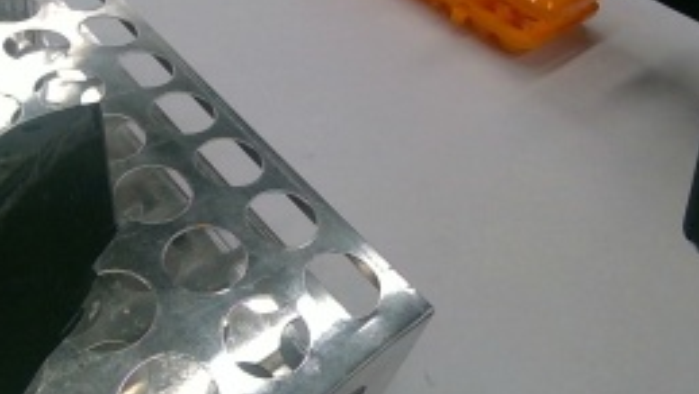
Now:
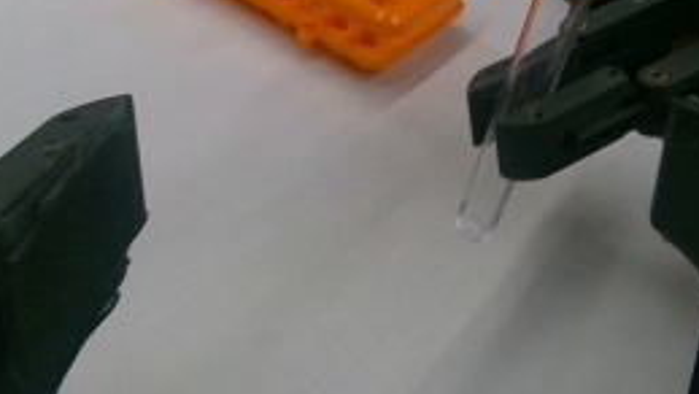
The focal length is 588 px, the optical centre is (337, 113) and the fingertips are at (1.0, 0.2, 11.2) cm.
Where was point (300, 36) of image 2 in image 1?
[455, 14]
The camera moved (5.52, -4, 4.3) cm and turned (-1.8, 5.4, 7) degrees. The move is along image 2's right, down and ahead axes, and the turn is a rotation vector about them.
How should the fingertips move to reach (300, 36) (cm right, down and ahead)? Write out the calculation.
In image 1: (455, 14)
Lens distortion: small
Corrected for the turn = (455, 14) rotated by (1.8, -5.4, -7) degrees = (385, -14)
Disparity in x = 385 − 300 = 85 px
Pixels from centre = 385 − 337 = 48 px
Depth = (focal length × move right − pixels from centre × move ahead) / disparity = (588 × 5.52 − 48 × 4.3) / 85 = (3245.76 − 206.4) / 85 = 3039.36 / 85 = 35.8 cm
Right of the camera = (x − centre x) × depth / focal length = (300 − 337) × 35.8 / 588 = -2.3 cm
Down from the camera = (y − centre y) × depth / focal length = (36 − 113) × 35.8 / 588 = -4.7 cm
Offset = (right, down, depth) − fingertips = (-2.3, -4.7, 35.8) − (1.0, 0.2, 11.2) = (-3.3, -4.9, 24.6) cm
Is that point where the fingertips would close? no
